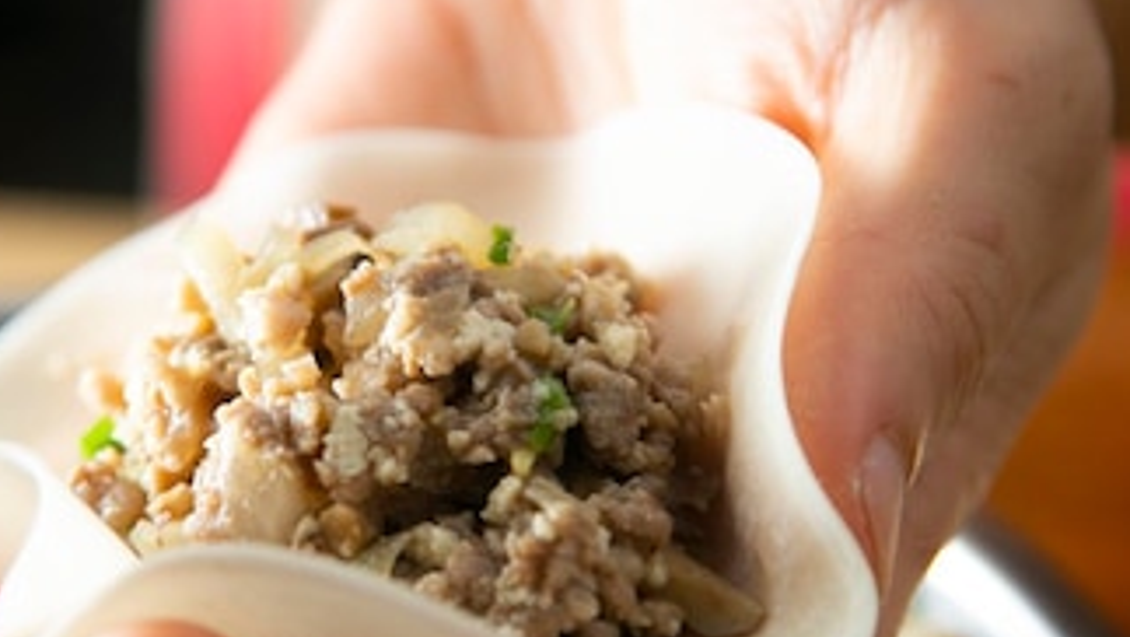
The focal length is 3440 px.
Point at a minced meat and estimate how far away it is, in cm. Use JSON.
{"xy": [432, 428], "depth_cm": 29.0}
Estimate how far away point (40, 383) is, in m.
0.324
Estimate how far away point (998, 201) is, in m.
0.299
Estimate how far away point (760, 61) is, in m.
0.328
